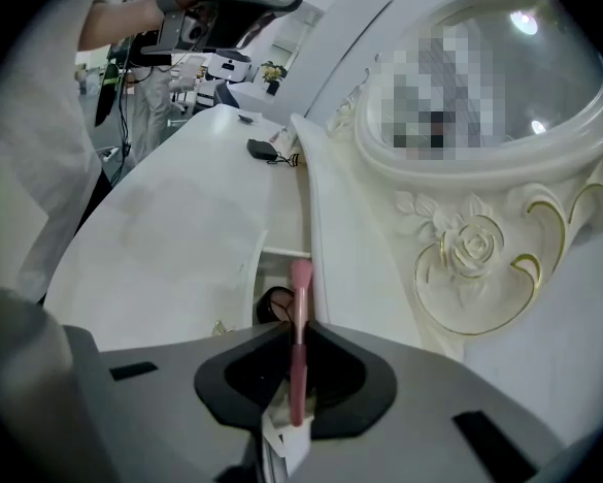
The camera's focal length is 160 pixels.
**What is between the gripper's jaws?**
A pink makeup brush

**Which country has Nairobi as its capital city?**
Nairobi is the capital of Kenya.

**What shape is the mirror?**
The mirror is rounded, like an oval.

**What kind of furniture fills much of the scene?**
A white dressing table

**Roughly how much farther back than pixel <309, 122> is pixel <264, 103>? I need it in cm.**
Approximately 38.5 cm

